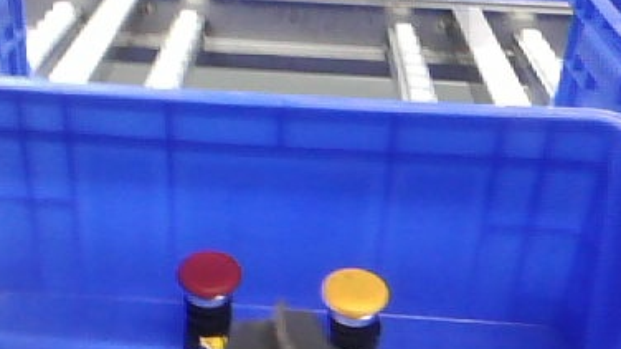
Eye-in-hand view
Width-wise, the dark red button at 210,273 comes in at 37 mm.
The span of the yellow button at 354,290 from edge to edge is 38 mm.
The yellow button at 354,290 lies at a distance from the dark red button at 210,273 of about 85 mm.
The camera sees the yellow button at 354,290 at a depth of 469 mm.
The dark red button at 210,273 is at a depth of 484 mm.
